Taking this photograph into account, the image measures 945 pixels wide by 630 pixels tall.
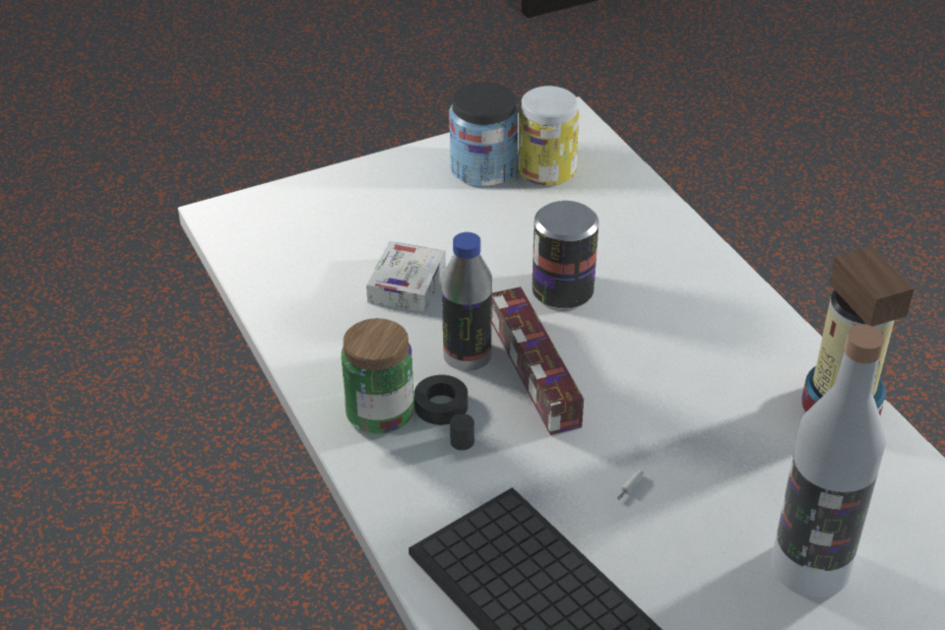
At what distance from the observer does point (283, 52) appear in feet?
11.16

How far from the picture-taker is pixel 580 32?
11.383 feet

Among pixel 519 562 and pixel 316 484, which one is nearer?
pixel 519 562

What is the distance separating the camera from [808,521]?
1307 millimetres

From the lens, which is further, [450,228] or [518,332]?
[450,228]

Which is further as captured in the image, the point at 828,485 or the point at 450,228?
the point at 450,228

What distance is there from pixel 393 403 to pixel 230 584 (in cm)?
83.7

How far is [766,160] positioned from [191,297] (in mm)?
1246

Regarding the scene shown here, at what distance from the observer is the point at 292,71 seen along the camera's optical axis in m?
3.34

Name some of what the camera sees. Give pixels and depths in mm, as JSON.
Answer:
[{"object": "block", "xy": [871, 285], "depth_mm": 1416}, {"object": "bottle", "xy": [832, 475], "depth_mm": 1259}]

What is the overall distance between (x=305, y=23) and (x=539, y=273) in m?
2.02

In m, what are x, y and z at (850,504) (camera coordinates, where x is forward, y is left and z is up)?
(1.282, -0.337, -0.169)

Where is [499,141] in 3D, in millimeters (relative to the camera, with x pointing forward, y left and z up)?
(1820, -34, 220)

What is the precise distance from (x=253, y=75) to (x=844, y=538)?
7.585 ft

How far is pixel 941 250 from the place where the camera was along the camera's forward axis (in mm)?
2834

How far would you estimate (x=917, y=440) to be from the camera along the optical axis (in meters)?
1.52

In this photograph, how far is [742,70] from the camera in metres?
3.34

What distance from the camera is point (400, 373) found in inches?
58.28
